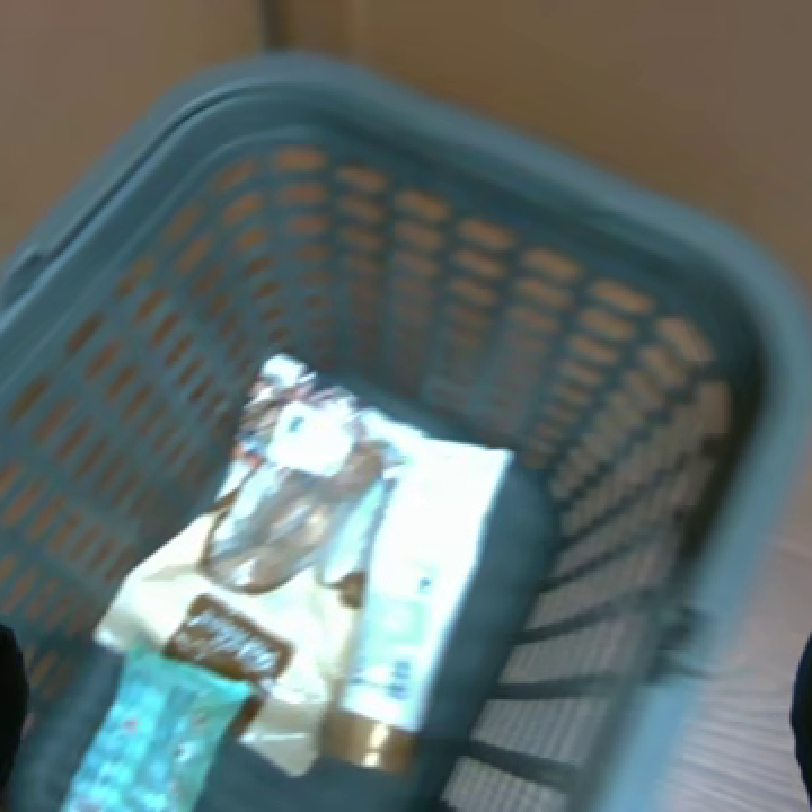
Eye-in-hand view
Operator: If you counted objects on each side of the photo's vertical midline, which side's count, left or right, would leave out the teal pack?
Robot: Right.
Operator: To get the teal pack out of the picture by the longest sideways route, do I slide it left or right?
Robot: Right.
